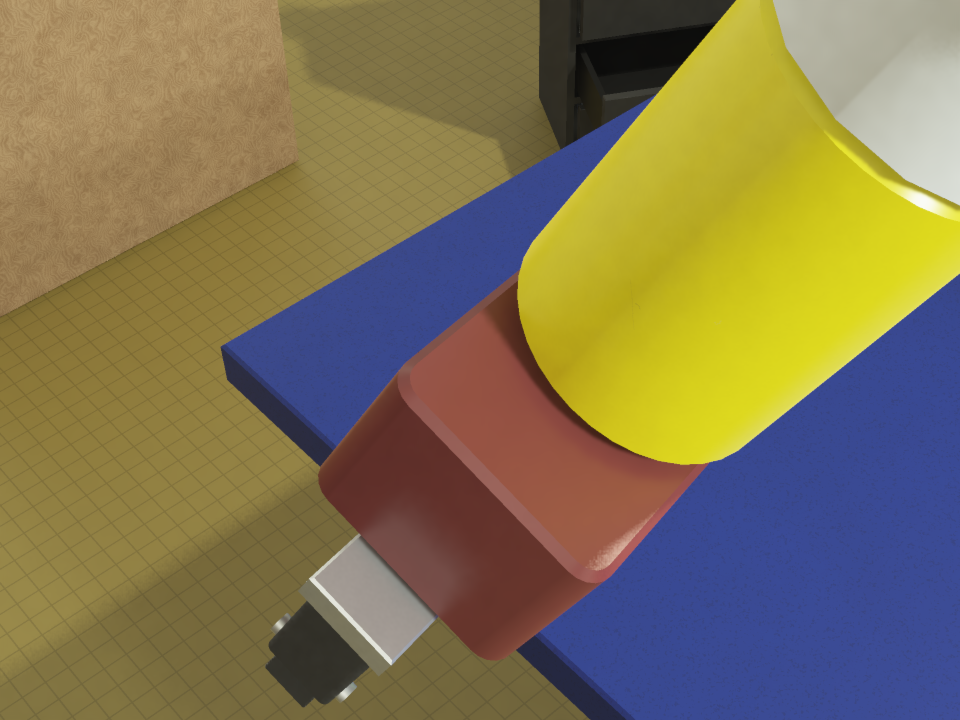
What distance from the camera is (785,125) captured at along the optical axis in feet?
0.618

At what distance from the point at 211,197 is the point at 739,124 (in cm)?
185.4

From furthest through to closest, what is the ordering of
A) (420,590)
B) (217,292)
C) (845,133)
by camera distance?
(217,292) > (420,590) > (845,133)

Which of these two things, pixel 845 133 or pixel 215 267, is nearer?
pixel 845 133

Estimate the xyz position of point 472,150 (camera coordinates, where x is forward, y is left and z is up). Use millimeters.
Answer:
(2083, 10, 290)

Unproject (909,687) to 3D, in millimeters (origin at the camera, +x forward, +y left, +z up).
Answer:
(650, -185, -141)

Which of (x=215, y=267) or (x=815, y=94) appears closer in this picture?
(x=815, y=94)

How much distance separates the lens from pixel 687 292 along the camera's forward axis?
20.9 centimetres

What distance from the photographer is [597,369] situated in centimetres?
22.7

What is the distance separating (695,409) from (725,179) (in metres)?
0.041

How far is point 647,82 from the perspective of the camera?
6.579 ft

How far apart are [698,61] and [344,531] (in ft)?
4.744

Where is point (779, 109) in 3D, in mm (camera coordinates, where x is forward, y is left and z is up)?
(188, -37, 31)

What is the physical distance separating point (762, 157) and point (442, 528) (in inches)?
3.13

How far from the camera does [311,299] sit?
0.829 m

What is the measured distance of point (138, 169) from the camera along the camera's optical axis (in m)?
1.886

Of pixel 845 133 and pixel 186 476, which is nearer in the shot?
pixel 845 133

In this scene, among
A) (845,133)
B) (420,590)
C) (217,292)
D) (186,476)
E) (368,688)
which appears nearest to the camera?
(845,133)

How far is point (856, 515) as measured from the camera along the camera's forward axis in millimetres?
716

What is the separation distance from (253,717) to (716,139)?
1.346 metres

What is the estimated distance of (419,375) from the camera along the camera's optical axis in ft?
0.746

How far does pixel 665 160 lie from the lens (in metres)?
0.207
